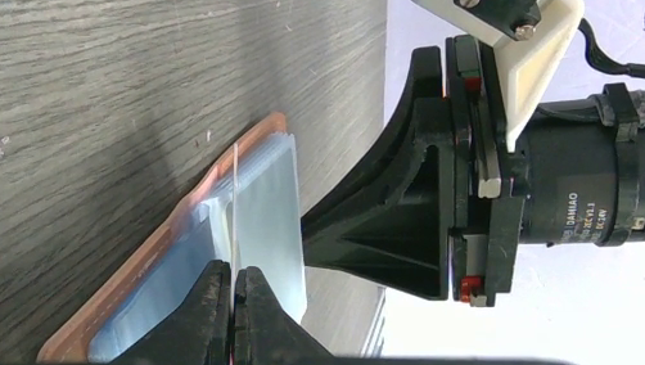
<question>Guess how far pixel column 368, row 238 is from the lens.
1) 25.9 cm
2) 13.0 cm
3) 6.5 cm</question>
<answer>1) 25.9 cm</answer>
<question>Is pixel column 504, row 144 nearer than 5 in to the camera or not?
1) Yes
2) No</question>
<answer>2) No</answer>
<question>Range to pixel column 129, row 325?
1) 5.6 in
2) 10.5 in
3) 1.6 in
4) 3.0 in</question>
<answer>1) 5.6 in</answer>
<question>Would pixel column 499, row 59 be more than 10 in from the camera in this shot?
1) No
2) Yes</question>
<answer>1) No</answer>
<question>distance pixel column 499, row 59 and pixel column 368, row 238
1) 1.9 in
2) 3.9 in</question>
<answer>2) 3.9 in</answer>
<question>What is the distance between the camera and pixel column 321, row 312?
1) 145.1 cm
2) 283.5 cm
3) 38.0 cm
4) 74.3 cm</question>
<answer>3) 38.0 cm</answer>
